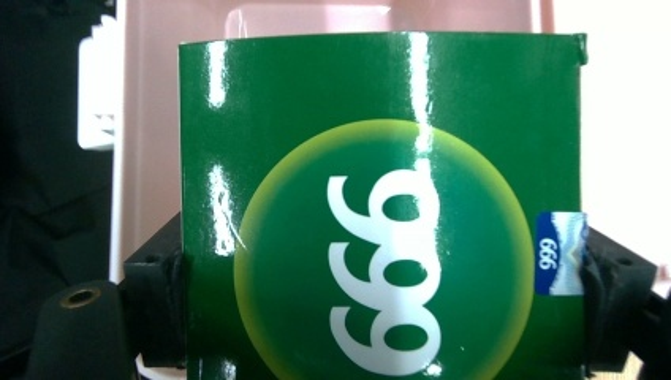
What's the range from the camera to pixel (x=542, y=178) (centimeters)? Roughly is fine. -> Approximately 7 centimeters.
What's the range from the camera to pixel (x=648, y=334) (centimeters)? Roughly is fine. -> Approximately 6 centimeters.
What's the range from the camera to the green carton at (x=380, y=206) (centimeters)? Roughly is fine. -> Approximately 6 centimeters.
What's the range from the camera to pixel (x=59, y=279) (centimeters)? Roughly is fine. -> Approximately 24 centimeters.
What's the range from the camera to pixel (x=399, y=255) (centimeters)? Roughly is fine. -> Approximately 6 centimeters.
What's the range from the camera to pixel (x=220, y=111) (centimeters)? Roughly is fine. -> Approximately 7 centimeters.
